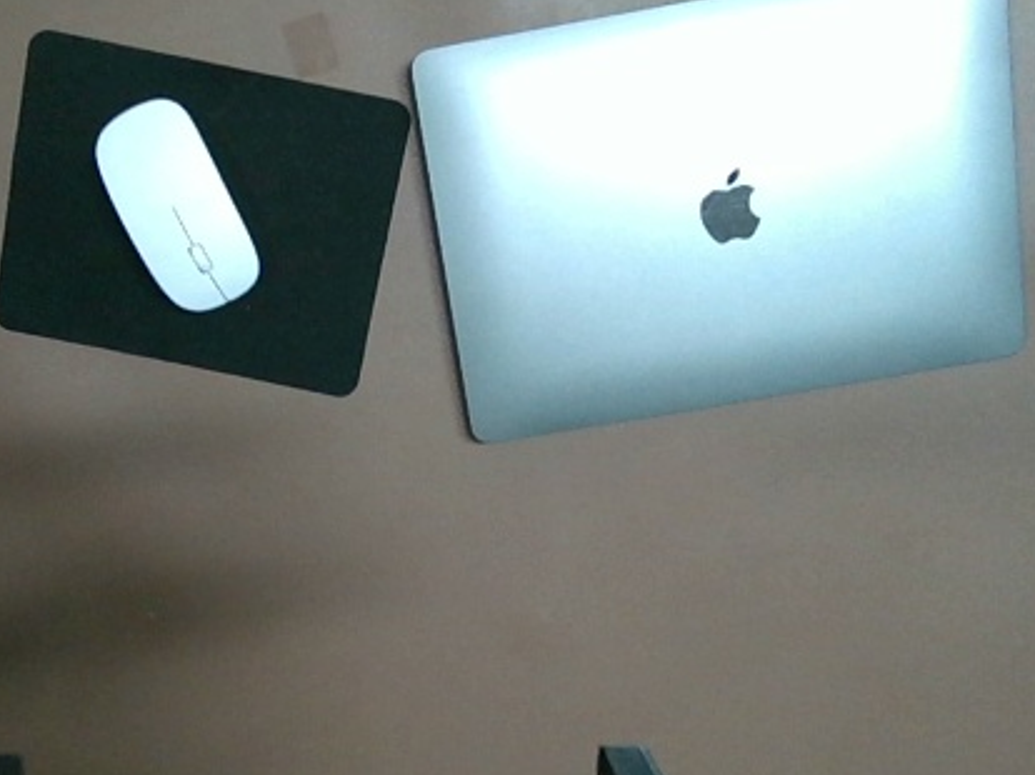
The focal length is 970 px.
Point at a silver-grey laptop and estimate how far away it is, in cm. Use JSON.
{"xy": [733, 198], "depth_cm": 50.5}
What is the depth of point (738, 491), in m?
0.54
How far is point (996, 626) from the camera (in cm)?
55.4
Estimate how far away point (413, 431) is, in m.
0.54
